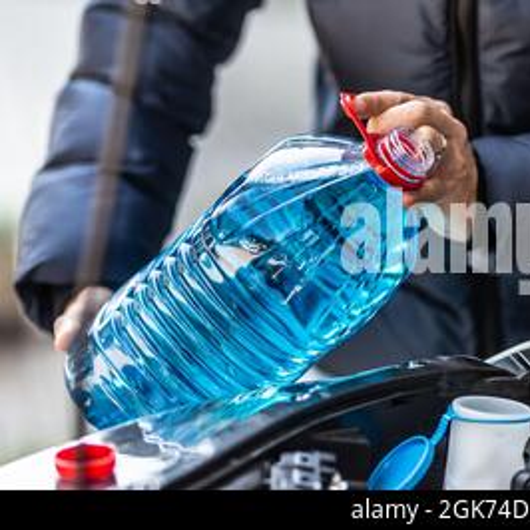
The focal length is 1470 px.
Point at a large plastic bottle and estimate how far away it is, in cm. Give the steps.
Location: (254, 279)
Endpoints: (86, 411), (429, 148)
Apparent size = sqrt((429 - 86)^2 + (411 - 148)^2) = 432 px
True size ≈ 32.0 cm
Depth = focal length * true size / apparent size = 1470 * 32.0 / 432 = 108.9 cm
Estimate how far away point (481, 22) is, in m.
1.347
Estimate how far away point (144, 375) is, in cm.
108.1
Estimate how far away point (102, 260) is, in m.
1.374
